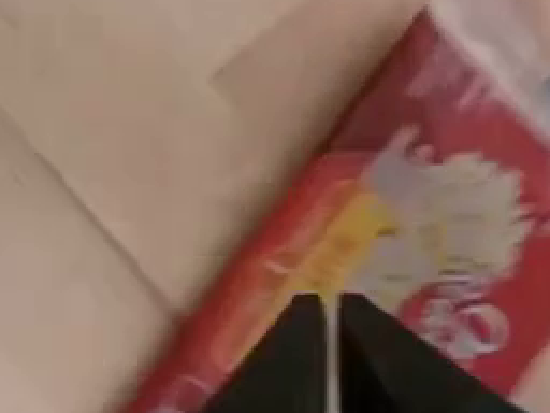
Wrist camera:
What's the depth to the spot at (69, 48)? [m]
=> approximately 0.174 metres
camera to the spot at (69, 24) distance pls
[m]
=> approximately 0.173 metres
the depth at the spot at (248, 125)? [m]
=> approximately 0.193 metres
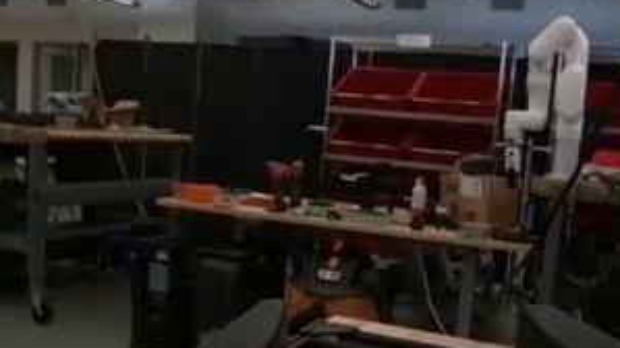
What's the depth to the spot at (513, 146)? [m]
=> approximately 2.871 metres
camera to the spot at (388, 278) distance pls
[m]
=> approximately 3.348 metres
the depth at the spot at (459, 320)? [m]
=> approximately 3.117 metres
